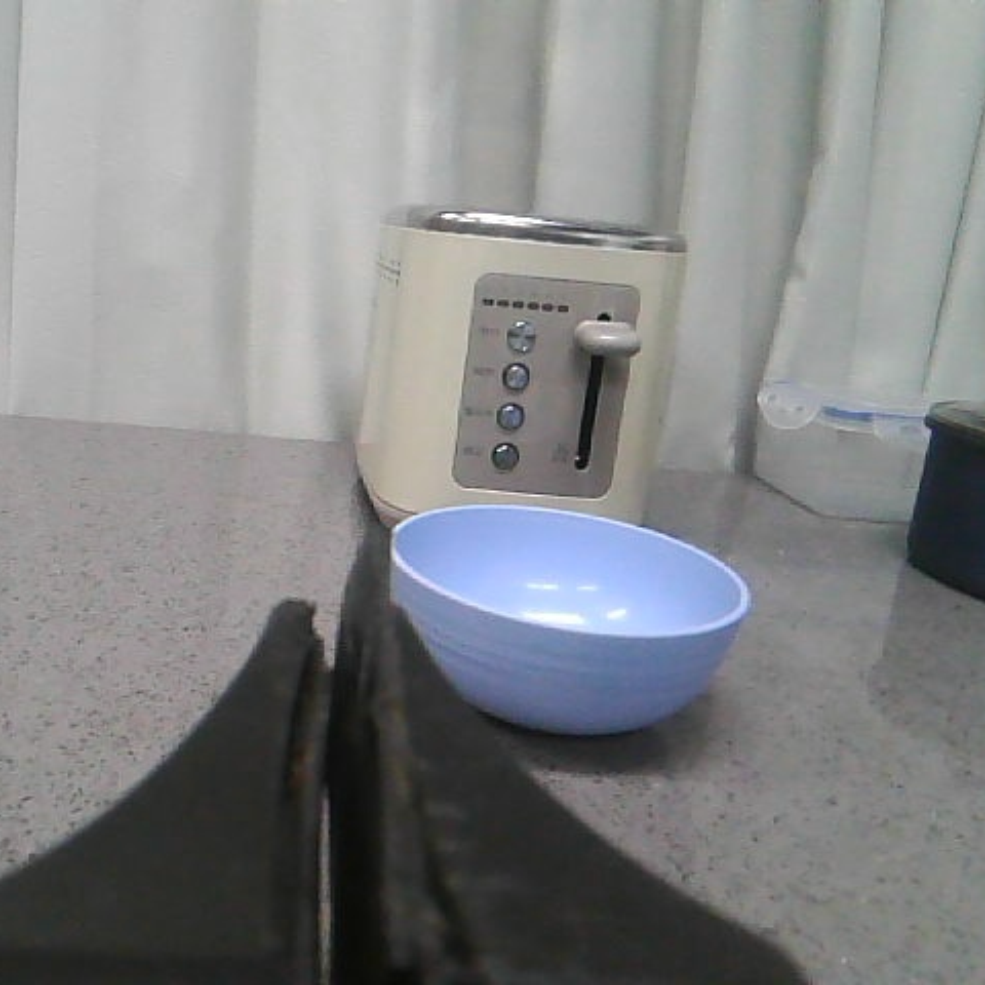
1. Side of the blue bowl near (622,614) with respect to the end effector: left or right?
Right
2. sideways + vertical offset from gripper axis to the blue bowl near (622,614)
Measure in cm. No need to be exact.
Right: 12 centimetres; down: 14 centimetres
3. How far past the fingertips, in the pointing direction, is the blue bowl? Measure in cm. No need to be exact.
About 27 centimetres
